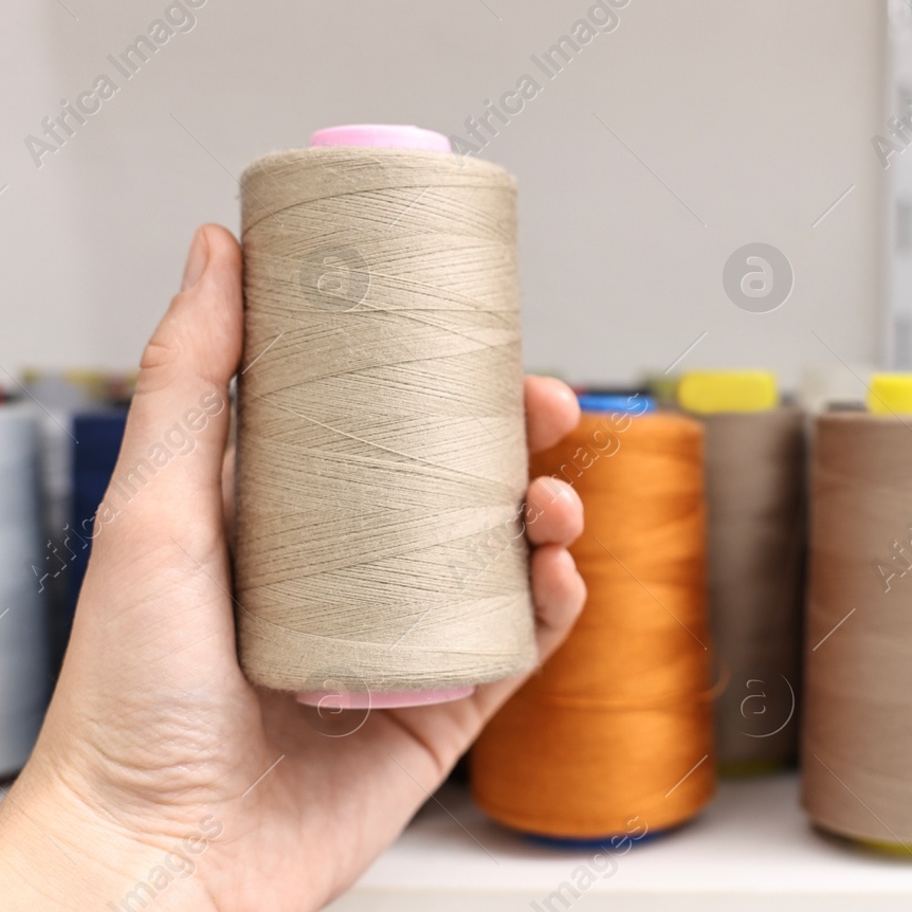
The beige thread spool at (382, 427) sits 27cm from the camera.
A grasp on the beige thread spool at (382, 427) requires a jaw opening of about 6cm.
The maximum extent of the beige thread spool at (382, 427) is roughly 12cm.
